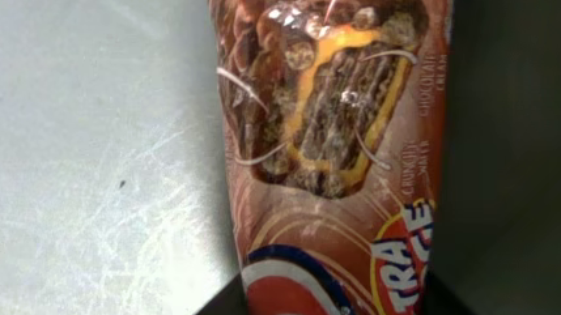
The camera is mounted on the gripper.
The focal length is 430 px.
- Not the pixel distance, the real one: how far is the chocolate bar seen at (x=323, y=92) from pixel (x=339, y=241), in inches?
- Estimated: 0.9 in.
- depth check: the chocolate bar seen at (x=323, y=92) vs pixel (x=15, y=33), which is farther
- That would be pixel (x=15, y=33).
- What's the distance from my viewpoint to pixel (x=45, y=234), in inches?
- The camera is 4.4 in from pixel (x=45, y=234).
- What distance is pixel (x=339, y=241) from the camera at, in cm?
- Around 6.2 cm.
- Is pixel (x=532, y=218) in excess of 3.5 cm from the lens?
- Yes.
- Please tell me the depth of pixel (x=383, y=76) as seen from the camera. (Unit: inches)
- It's 2.4 in away.
